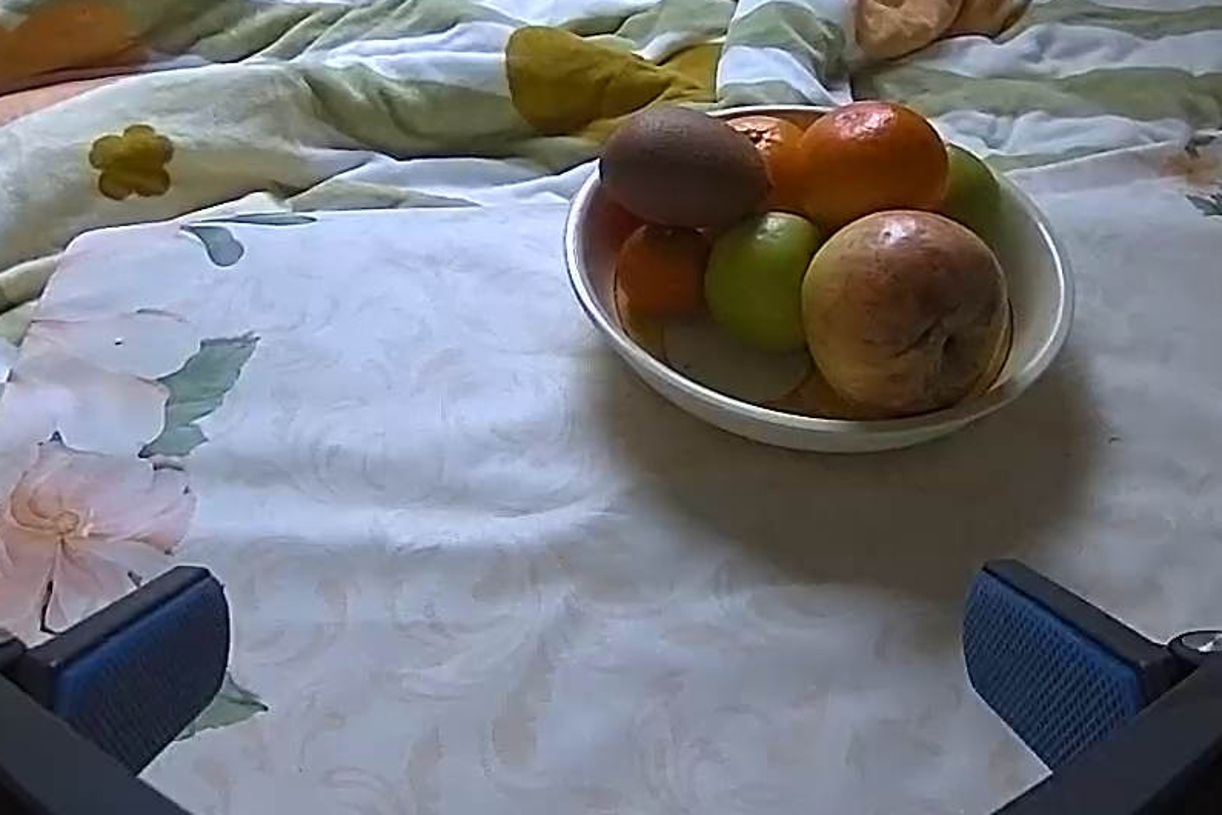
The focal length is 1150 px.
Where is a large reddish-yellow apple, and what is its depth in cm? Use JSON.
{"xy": [907, 314], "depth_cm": 34.7}
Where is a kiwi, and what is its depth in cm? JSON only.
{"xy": [684, 168], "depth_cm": 40.1}
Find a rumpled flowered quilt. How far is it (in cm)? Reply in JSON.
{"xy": [136, 42], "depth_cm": 91.4}
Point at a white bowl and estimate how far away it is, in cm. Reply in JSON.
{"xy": [1042, 319], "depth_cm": 40.8}
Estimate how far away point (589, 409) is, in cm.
40.7
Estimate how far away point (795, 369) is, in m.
0.41
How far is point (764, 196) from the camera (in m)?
0.41
